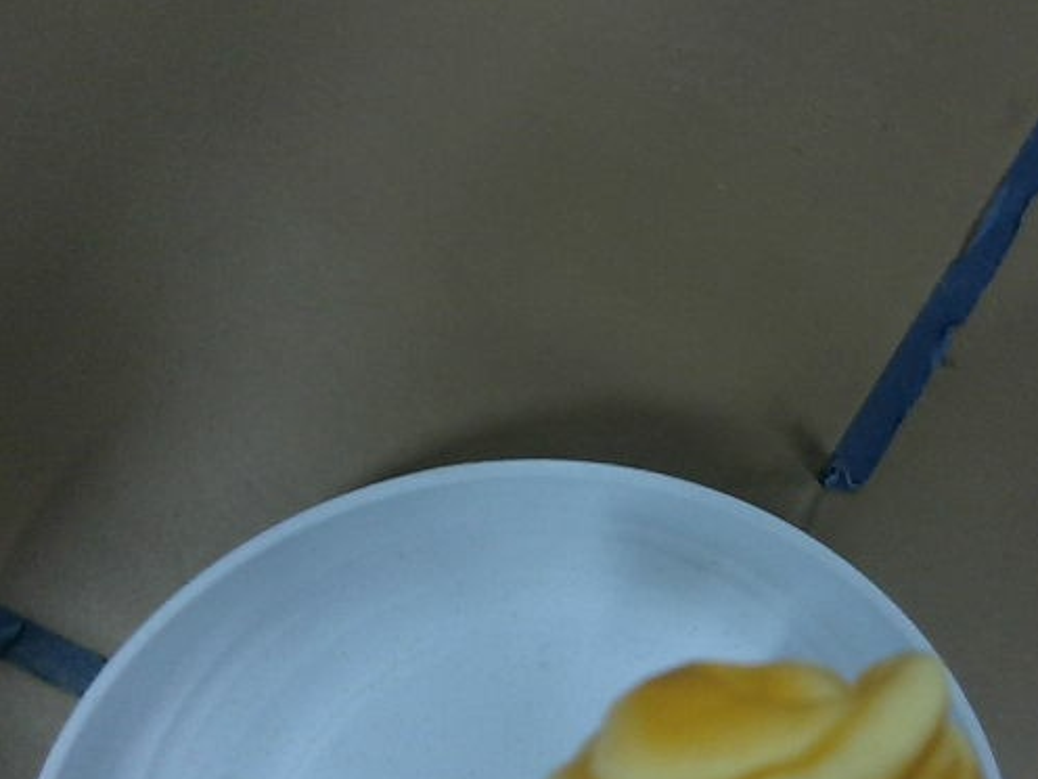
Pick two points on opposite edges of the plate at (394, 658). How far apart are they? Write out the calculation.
Physical size ≈ 15.2 cm
Edge pixels: (58, 742), (858, 572)
Apparent size = sqrt((858 - 58)^2 + (742 - 572)^2) = 818 px
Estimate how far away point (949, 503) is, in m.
0.219
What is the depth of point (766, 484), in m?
0.215
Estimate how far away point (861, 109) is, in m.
0.210
